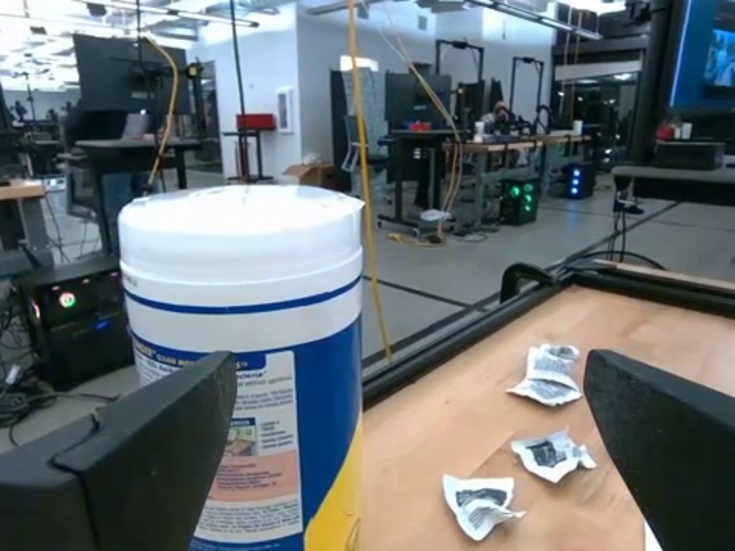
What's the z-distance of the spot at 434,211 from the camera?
4.713 meters
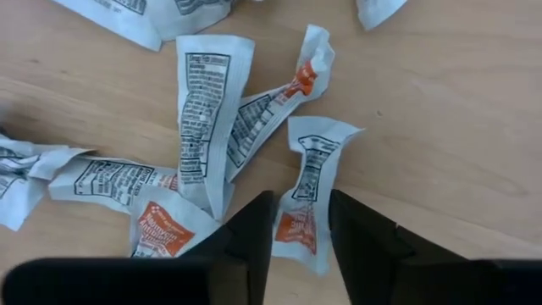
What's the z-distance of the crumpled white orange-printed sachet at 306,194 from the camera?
0.098 meters
